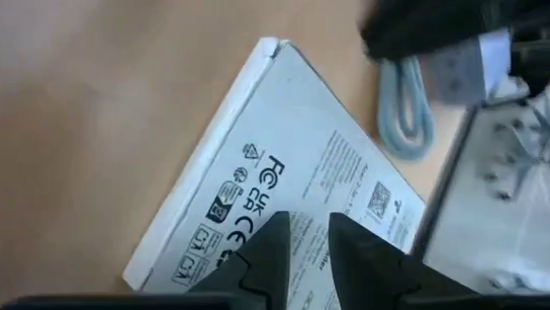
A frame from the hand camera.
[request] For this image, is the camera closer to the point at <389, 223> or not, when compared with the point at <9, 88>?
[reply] No.
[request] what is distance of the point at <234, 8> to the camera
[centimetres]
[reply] 10.6
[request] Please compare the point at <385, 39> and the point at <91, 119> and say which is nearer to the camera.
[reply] point at <91, 119>
